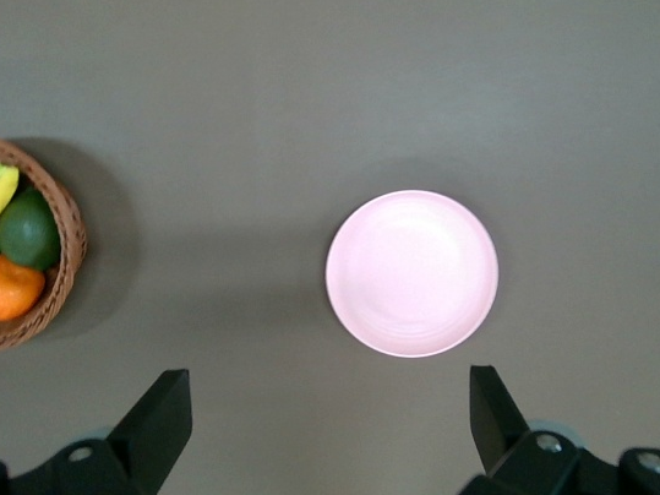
Q1. How far to the side of the end effector does the pink plate seen at x=410, y=275 lie? Round it. Don't use digits.
A1. right by seven centimetres

Q2. distance camera the pink plate seen at x=410, y=275
Round it. Don't use digits.
A2. fifty-six centimetres

